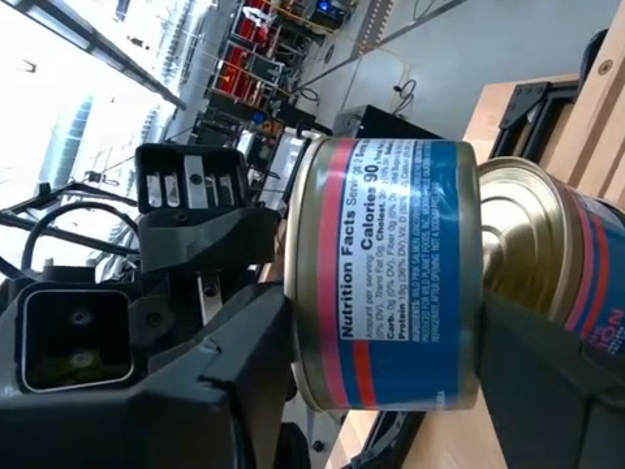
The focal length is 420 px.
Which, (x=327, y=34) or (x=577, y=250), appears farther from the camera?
(x=327, y=34)

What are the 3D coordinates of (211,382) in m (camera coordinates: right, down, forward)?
(-0.014, 0.021, 0.062)

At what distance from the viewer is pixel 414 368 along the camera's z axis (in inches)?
3.73

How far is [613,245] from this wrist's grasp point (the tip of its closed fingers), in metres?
0.08

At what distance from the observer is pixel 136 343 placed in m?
0.19

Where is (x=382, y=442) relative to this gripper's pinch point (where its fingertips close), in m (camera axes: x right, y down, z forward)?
(0.076, 0.260, 0.455)

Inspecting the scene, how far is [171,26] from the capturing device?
4329mm

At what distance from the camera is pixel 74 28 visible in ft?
12.04

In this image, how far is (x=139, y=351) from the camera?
19.1 cm

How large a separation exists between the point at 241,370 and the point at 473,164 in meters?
0.07

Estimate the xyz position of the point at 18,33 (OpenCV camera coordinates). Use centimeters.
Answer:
(-230.4, -158.7, 349.0)

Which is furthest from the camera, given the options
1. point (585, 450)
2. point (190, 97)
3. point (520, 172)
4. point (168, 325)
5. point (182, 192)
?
point (190, 97)

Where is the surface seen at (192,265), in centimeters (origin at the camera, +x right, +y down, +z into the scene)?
(-5.2, 1.3, 19.1)

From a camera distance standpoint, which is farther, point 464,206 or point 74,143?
point 74,143

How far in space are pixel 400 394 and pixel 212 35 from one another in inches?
193.16

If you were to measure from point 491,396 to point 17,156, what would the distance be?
457.3cm

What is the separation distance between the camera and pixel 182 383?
0.06 metres

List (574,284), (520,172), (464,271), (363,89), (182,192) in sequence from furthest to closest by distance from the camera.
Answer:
1. (363,89)
2. (182,192)
3. (520,172)
4. (574,284)
5. (464,271)

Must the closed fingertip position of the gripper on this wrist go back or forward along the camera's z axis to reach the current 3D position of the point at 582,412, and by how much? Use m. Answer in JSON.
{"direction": "back", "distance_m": 0.049}

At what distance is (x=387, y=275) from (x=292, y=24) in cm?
499.6

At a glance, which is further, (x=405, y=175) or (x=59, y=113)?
(x=59, y=113)

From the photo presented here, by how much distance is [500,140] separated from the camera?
533 millimetres

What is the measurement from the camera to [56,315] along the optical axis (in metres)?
0.18

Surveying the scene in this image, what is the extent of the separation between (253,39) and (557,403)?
16.130ft

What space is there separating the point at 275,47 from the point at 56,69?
205.9 cm

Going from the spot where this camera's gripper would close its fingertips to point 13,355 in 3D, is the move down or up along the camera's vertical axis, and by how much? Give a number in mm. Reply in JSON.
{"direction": "down", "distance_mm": 28}

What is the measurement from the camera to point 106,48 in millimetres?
4020
